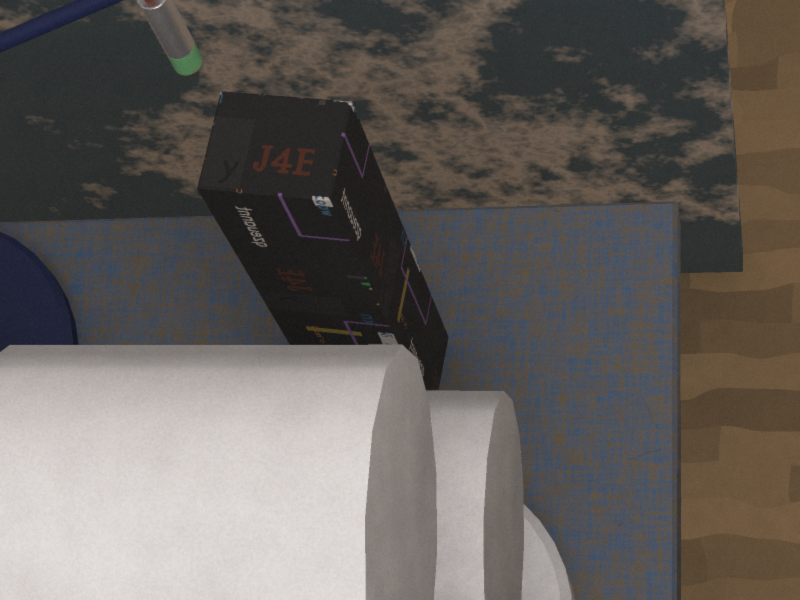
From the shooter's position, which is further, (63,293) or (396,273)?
(63,293)

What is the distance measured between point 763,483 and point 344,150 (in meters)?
0.94

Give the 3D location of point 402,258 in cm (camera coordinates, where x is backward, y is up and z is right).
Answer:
(-78.5, 1.6, 0.1)

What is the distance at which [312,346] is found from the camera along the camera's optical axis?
0.52 m

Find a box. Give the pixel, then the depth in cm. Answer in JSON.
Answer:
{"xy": [318, 226], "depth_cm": 70.2}

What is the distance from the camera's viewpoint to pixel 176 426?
0.49 meters

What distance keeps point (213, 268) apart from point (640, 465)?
0.681 ft

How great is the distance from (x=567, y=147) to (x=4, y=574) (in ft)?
3.32

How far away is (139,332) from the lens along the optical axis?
0.91m

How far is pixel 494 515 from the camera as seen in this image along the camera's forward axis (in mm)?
668

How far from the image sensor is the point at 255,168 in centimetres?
69.0

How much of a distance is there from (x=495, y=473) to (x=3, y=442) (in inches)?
8.46

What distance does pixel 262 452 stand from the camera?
484 millimetres

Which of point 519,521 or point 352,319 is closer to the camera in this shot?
point 519,521

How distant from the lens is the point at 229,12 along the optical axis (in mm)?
1321

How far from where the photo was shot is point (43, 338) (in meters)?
0.90

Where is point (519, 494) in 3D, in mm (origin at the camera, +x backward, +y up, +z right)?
(-726, -67, 41)

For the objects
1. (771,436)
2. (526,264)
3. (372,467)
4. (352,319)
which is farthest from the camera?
(771,436)
